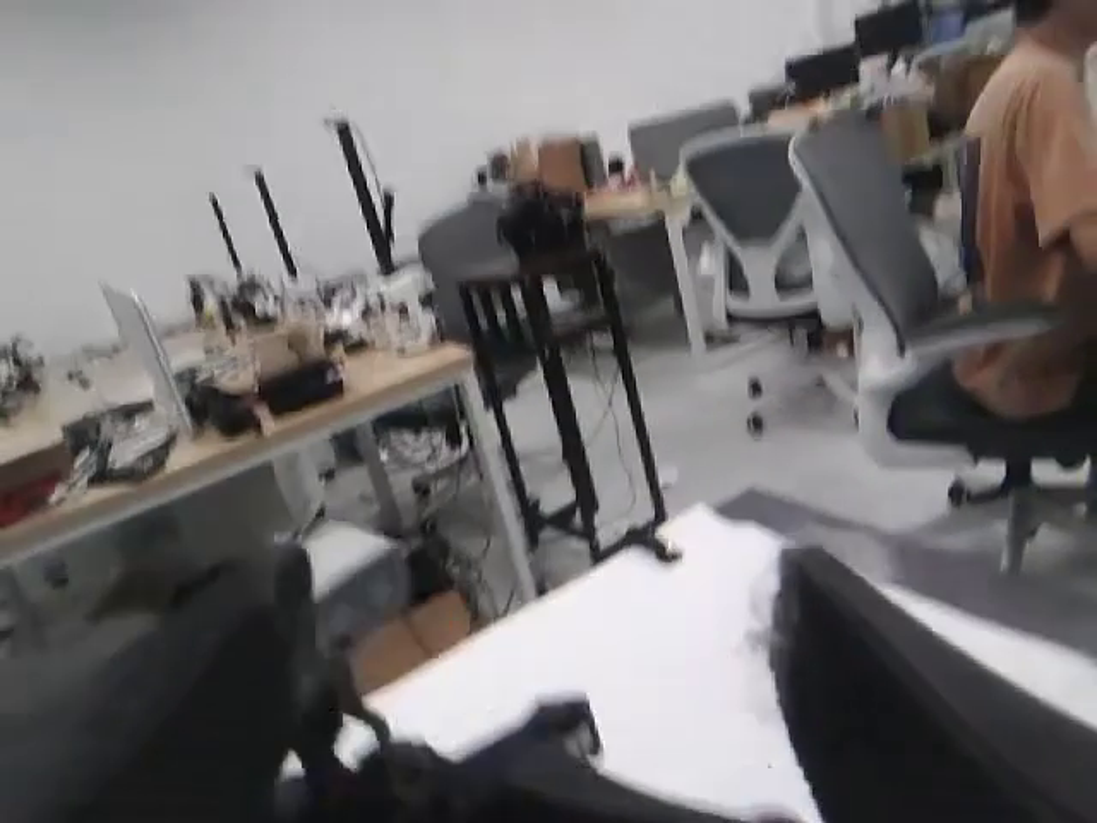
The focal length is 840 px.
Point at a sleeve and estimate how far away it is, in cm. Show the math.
Pixel: (1056, 136)
Edge pixels: (1056, 72), (1056, 240)
Size in the image = 240 − 72 = 168 px
Physical size ≈ 26.4 cm
Distance = focal length × physical size / size in the image = 840 × 26.4 / 168 = 132.0 cm
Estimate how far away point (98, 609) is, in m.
3.051
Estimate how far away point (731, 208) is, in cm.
290.8
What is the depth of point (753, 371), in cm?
370.0
